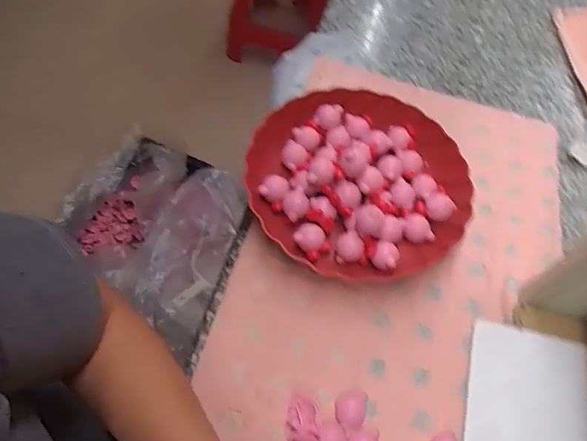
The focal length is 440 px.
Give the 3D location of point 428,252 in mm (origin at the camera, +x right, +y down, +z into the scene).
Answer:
(147, 35, 473)

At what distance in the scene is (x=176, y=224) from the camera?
3.443 feet

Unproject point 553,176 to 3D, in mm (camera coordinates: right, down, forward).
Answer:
(334, -56, 557)

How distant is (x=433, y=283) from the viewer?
0.457 meters

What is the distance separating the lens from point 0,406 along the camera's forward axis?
22.7 cm

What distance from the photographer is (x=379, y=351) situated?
16.64 inches

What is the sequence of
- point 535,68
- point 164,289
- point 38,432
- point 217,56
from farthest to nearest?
point 217,56, point 164,289, point 535,68, point 38,432

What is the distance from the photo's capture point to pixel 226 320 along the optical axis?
0.427 m

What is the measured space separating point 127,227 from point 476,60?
0.979m

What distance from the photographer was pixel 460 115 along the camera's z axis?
582 mm

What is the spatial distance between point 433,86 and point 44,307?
0.566 metres

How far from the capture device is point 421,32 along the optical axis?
67.9 cm

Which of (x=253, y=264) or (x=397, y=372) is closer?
(x=397, y=372)

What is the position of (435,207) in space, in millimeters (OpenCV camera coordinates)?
(153, -13, 469)

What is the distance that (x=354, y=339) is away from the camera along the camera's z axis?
0.426m

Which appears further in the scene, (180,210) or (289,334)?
(180,210)

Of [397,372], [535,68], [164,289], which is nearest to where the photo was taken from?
[397,372]

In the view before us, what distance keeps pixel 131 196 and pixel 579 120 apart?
106.1 cm

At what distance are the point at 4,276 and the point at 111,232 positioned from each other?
1.030 meters

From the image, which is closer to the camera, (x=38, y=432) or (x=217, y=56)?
(x=38, y=432)

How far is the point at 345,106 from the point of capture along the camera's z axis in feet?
1.756

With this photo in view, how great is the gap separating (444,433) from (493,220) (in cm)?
24.0

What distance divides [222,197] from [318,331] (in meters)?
0.744
